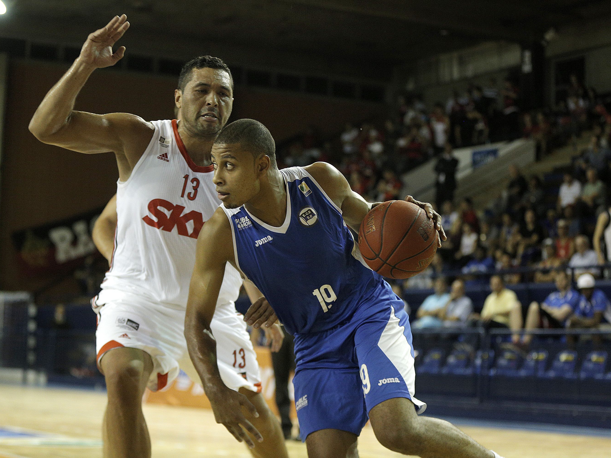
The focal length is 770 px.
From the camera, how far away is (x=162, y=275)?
4.01 metres

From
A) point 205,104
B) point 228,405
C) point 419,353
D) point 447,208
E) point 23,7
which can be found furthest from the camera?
point 23,7

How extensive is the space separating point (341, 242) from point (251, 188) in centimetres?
51

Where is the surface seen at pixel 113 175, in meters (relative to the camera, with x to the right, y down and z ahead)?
(-5.53, -1.54, 22.20)

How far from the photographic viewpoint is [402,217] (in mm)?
3477

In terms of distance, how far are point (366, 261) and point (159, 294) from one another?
1137mm

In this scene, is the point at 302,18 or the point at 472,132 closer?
the point at 472,132

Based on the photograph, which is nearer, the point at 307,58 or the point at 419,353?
the point at 419,353

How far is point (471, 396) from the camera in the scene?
9.72 metres

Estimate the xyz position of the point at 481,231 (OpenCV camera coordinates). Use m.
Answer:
(2.99, 0.04, 13.14)

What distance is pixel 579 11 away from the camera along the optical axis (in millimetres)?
8899

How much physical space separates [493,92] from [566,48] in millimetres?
3752

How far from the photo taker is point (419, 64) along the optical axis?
2188 centimetres

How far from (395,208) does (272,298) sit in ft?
2.28

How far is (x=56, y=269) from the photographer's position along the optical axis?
21.4m

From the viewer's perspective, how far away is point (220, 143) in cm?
329

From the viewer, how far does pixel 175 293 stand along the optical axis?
4.01 metres

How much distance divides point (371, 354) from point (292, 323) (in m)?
0.44

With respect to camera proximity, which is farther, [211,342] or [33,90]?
[33,90]

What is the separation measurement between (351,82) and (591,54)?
53.7 feet

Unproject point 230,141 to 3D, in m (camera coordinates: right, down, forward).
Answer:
(-0.32, -0.37, 3.28)

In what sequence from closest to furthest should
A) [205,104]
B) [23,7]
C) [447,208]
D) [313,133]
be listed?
[205,104] < [447,208] < [23,7] < [313,133]

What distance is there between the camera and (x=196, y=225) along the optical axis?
4.07m
